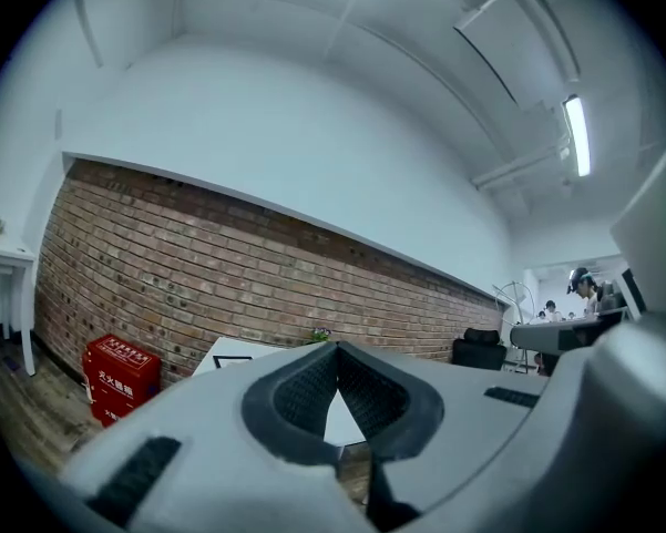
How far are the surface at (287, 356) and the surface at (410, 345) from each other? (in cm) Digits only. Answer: 135.8
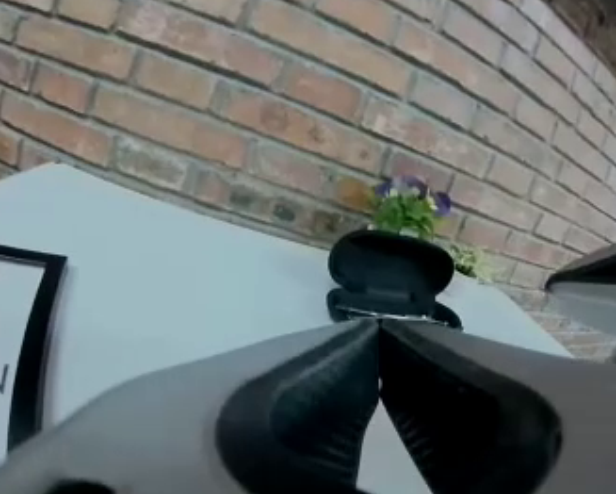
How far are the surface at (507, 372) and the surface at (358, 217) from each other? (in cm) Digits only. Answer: 37.2
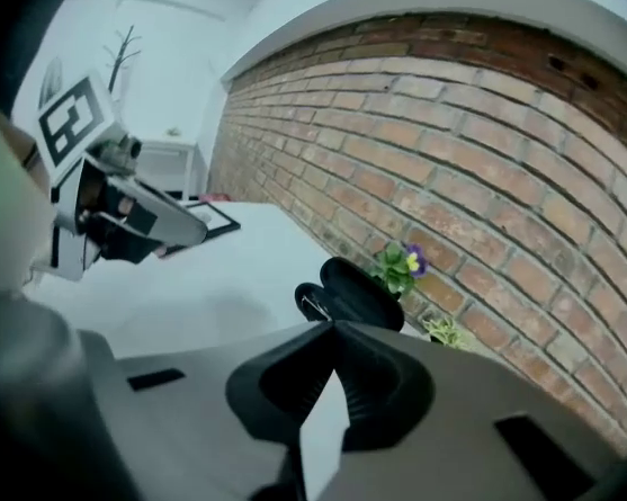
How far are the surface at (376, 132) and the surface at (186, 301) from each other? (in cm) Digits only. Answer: 48.3
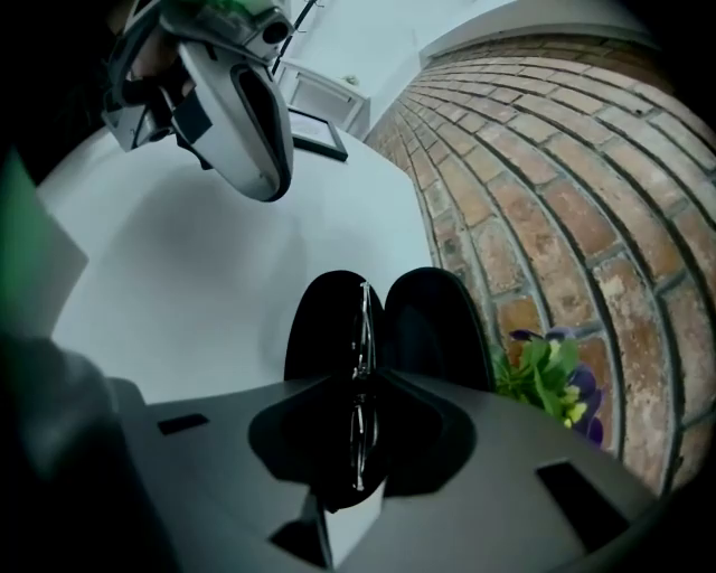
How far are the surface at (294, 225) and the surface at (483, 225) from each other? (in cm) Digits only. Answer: 25.3
